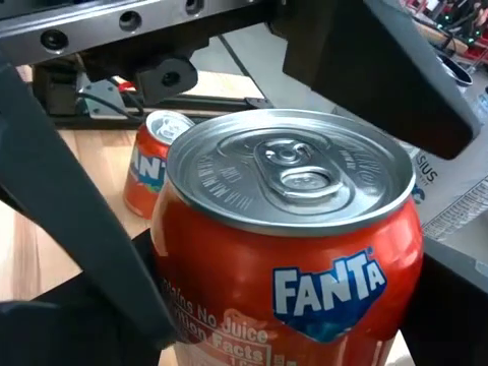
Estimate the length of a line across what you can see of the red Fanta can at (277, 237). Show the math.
Real span: about 6.2 cm
Edge pixels: (153, 237), (422, 237)
Span in the image = 422 - 153 = 269 px
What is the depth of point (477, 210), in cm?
21.2
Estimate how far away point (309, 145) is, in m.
0.082
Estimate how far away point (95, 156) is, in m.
0.431
